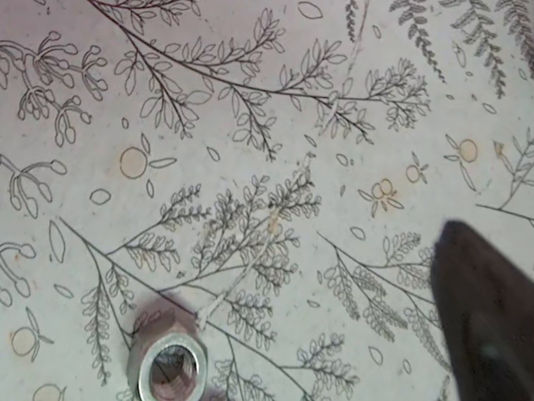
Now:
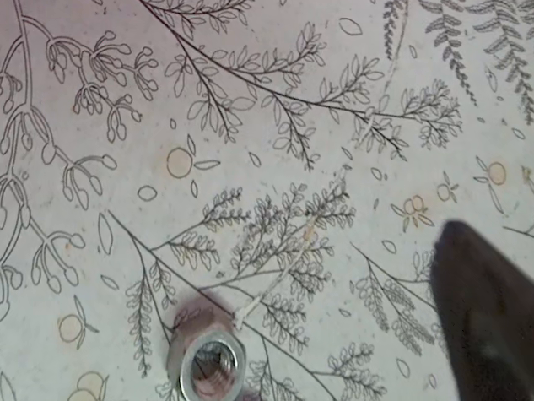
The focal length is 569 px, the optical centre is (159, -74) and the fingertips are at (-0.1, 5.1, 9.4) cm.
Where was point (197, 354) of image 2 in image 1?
[158, 358]
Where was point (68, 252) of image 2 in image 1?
[18, 263]
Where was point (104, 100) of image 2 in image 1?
[50, 103]
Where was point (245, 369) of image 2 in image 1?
[208, 370]
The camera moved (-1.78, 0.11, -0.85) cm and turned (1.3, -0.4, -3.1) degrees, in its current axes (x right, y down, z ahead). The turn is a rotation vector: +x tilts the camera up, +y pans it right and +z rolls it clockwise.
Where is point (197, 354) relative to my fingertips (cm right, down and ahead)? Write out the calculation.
Match in image 1: (158, 358)
Lens distortion: small
Corrected for the turn = (158, 358) rotated by (-1.3, 0.4, 3.1) degrees = (138, 378)
Disparity in x = 138 - 197 = -59 px
Pixels from centre = 138 - 159 = -21 px
Depth = (focal length · move right - pixels from centre · move ahead) / disparity = (569 · (-1.78) - (-21) · (-0.85)) / (-59) = (-1012.82 - 17.85) / (-59) = -1030.67 / (-59) = 17.5 cm
Right of the camera ≈ 1.2 cm
Down from the camera ≈ 12.3 cm
Offset = (right, down, depth) - fingertips = (1.2, 12.3, 17.5) - (-0.1, 5.1, 9.4) = (1.3, 7.2, 8.1) cm
Is that point where the fingertips would close? no
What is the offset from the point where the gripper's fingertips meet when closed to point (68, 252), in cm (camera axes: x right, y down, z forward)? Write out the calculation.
Match in image 1: (18, 263)
Lens distortion: small
Corrected for the turn = (18, 263) rotated by (-1.3, 0.4, 3.1) degrees = (2, 272)
Disparity in x = 2 - 68 = -66 px
Pixels from centre = 2 - 159 = -157 px
Depth = (focal length · move right - pixels from centre · move ahead) / disparity = (569 · (-1.78) - (-157) · (-0.85)) / (-66) = (-1012.82 - 133.45) / (-66) = -1146.27 / (-66) = 17.4 cm
Right of the camera ≈ -2.7 cm
Down from the camera ≈ 9.3 cm
Offset = (right, down, depth) - fingertips = (-2.7, 9.3, 17.4) - (-0.1, 5.1, 9.4) = (-2.6, 4.2, 8.0) cm
Is that point where the fingertips would close? no
